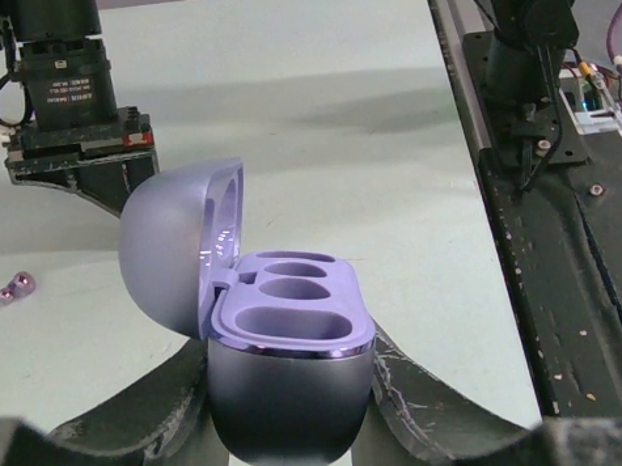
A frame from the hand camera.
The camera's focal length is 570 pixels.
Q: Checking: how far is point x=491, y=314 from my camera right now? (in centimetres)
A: 38.9 cm or so.
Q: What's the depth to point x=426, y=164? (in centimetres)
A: It's about 49.0 cm away.
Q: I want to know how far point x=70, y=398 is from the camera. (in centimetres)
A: Point x=70, y=398 sits about 37.7 cm away.
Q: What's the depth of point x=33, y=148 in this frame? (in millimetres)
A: Maybe 379 mm.
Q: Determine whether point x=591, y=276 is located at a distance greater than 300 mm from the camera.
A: Yep
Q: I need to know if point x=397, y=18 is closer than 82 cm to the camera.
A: Yep
